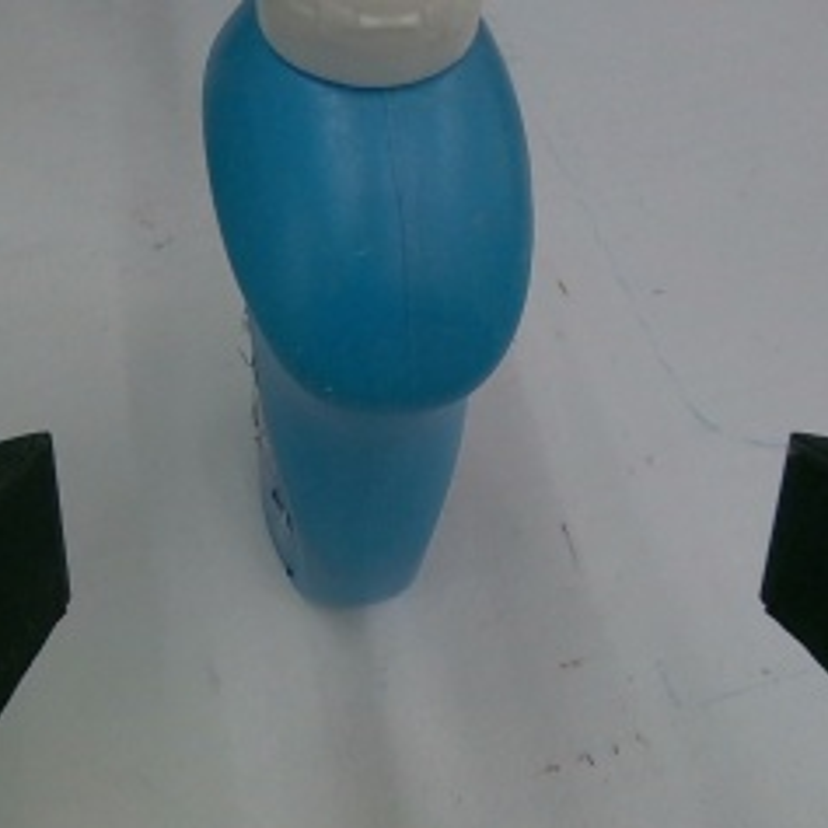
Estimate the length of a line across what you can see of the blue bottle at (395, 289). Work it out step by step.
Physical size: about 4.5 cm
Opposite edges: (245, 311), (528, 270)
Apparent size = sqrt((528 - 245)^2 + (311 - 270)^2) = 286 px
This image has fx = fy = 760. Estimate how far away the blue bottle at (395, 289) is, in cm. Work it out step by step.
Distance = focal length * physical size / apparent size = 760 * 4.5 / 286 = 12.0 cm
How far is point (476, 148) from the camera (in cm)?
11.0
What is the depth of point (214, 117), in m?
0.116
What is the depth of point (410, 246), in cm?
11.0
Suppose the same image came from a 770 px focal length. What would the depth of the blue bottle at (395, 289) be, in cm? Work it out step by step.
Distance = focal length * physical size / apparent size = 770 * 4.5 / 286 = 12.1 cm
